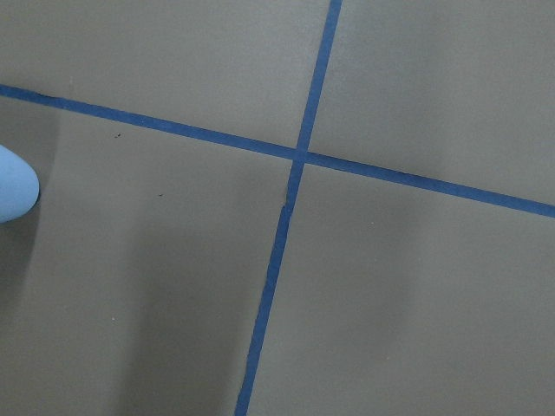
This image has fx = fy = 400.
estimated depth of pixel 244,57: 35 centimeters
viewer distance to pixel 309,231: 34 centimeters
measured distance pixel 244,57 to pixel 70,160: 18 centimeters
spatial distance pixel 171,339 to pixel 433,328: 22 centimeters
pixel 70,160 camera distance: 35 centimeters
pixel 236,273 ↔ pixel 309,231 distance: 7 centimeters
